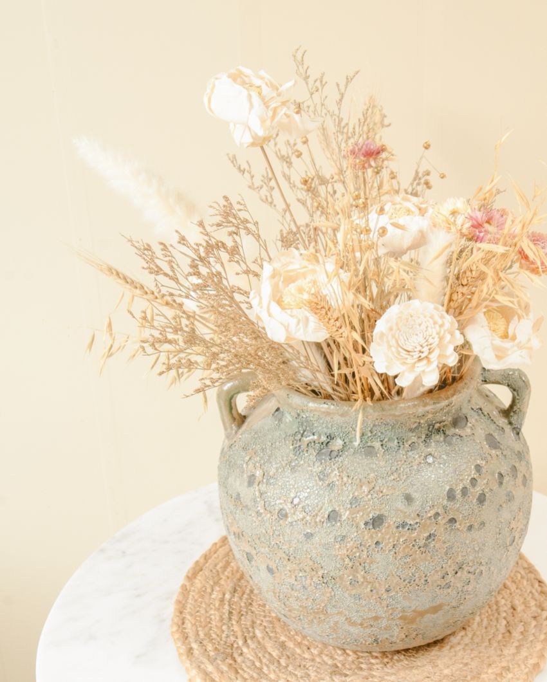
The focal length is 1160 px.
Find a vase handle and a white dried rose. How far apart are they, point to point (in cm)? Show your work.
Vase handle: at (230, 399), depth ≈ 91.0 cm
White dried rose: at (253, 107), depth ≈ 76.6 cm
Offset across the image ≈ 20.1 cm
Depth offset = 91.0 − 76.6 = 14.4 cm
Straight-line distance = √(offset across the image² + depth offset²) = √(20.1² + 14.4²) = 24.7 cm
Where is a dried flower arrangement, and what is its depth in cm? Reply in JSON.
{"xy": [327, 262], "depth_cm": 77.0}
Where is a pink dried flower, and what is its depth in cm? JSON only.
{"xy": [486, 224], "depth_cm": 77.0}
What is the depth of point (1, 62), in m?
1.184
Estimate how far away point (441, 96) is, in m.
1.219
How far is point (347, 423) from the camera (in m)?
0.826
